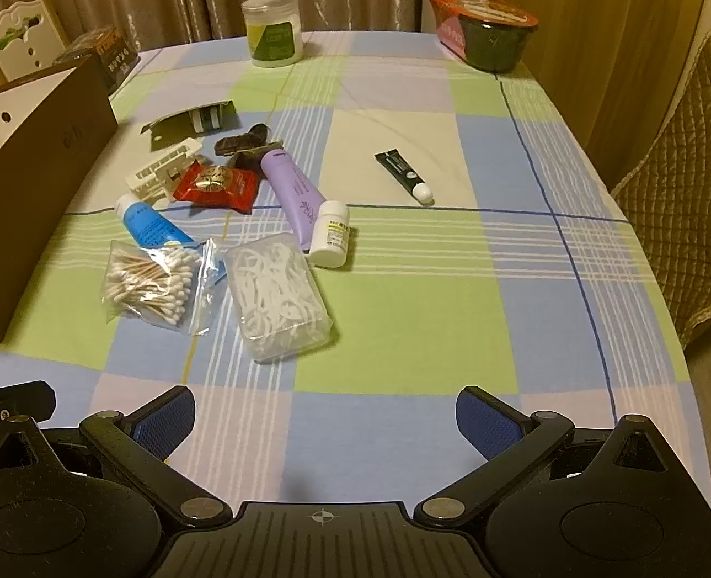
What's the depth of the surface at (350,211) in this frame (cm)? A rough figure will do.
Around 36 centimetres.
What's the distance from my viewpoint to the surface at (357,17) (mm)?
About 1350 millimetres.
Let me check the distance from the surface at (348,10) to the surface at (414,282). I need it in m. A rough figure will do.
Around 1.47 metres, point to point.
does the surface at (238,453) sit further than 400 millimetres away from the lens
nope
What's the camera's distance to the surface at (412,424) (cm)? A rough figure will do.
Around 25 centimetres.
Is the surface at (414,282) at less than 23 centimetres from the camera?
nope
